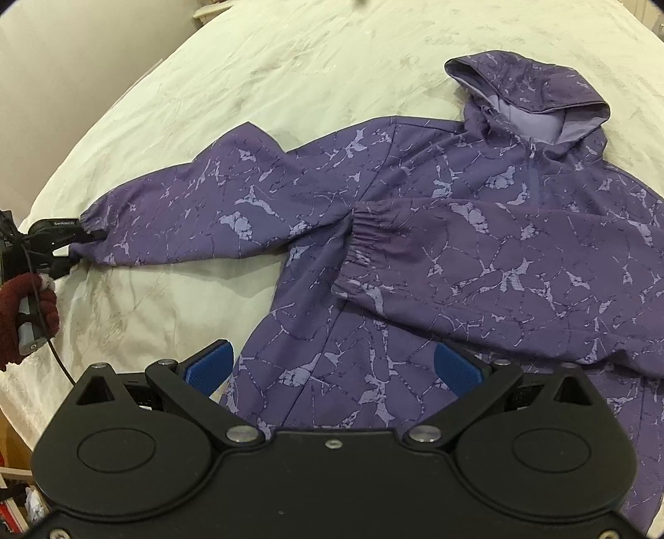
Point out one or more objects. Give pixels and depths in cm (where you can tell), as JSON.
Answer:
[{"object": "purple hooded jacket", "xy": [415, 232], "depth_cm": 25.9}, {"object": "cream embroidered bedspread", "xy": [257, 71], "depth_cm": 43.4}, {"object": "black cable", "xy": [57, 357]}, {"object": "short zipper", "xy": [532, 166], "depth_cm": 26.9}, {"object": "dark red knitted glove", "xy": [10, 315]}]

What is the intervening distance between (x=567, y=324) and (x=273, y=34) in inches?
27.87

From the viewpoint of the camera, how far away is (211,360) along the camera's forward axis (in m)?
0.106

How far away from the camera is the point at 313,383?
0.217 meters

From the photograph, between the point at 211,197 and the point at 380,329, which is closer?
the point at 380,329

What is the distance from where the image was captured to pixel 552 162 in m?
0.260

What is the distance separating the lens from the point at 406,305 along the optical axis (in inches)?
9.08

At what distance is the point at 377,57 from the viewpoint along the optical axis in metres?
0.406

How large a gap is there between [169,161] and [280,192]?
221 mm

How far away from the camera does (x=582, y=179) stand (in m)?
0.243

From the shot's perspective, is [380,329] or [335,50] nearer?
[380,329]

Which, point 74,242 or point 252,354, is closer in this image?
point 252,354

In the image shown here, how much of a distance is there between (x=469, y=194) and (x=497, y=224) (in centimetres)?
4.0

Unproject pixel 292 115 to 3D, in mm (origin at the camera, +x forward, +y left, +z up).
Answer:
(363, 61, 202)

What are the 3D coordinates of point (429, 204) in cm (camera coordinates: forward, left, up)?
(26.7, -8.1, 6.0)

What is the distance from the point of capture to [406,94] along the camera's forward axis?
0.354 meters

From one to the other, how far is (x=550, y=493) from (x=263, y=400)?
0.206m

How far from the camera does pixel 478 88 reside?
0.314 m
